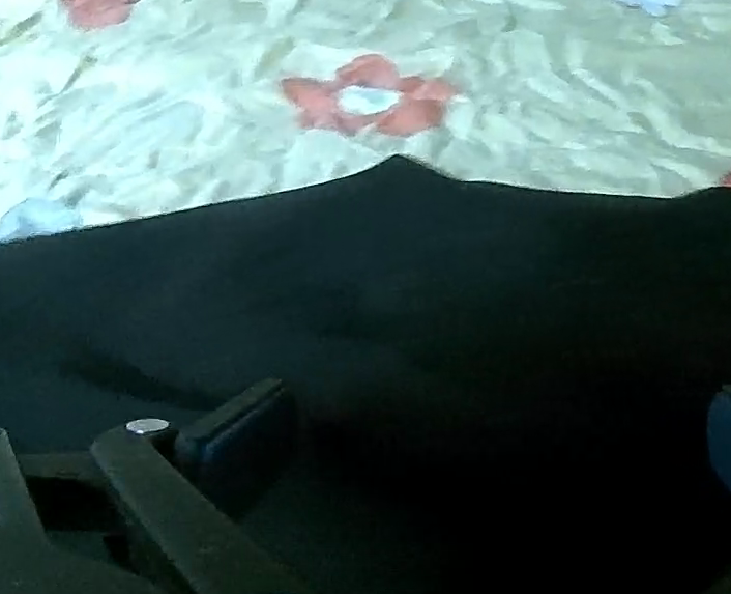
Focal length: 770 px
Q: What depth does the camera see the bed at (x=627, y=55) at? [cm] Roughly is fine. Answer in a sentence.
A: Along the camera's viewing axis, the bed at (x=627, y=55) is 45 cm out.
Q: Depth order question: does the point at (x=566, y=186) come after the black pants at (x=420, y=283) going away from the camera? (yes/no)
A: yes
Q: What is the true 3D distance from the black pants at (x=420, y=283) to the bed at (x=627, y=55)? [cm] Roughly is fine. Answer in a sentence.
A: The segment joining the black pants at (x=420, y=283) and the bed at (x=627, y=55) has a length of 29 cm.
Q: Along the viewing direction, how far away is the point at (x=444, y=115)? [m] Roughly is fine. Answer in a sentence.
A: Measured from the camera, the point at (x=444, y=115) is 0.39 m away.
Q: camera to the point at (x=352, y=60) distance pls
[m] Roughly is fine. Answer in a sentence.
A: Relative to the camera, the point at (x=352, y=60) sits at a depth of 0.45 m.
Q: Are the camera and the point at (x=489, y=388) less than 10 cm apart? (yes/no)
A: no
